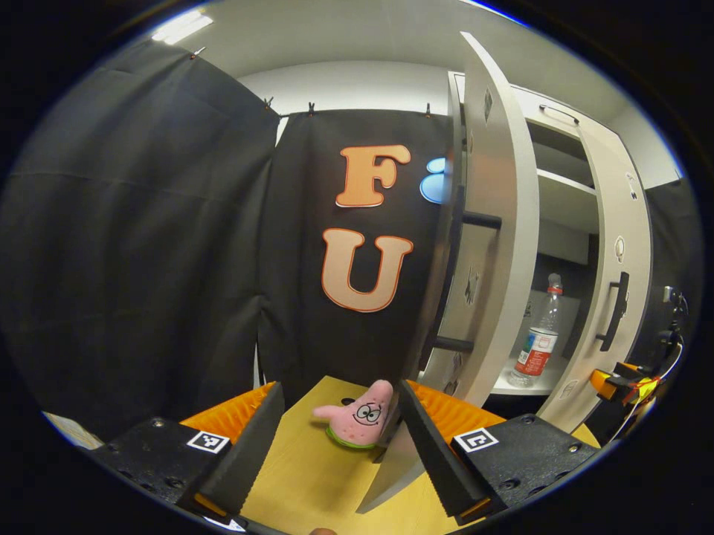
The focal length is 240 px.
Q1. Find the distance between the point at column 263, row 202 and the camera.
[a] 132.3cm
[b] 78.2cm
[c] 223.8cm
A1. [b] 78.2cm

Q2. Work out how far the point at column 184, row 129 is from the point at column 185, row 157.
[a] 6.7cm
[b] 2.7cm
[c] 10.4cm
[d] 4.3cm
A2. [c] 10.4cm

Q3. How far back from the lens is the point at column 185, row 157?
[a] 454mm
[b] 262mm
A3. [a] 454mm

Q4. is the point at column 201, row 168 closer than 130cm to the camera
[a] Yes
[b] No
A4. [a] Yes

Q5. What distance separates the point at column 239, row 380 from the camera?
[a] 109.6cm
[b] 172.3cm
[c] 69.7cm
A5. [c] 69.7cm

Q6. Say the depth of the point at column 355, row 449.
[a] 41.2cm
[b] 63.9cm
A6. [a] 41.2cm

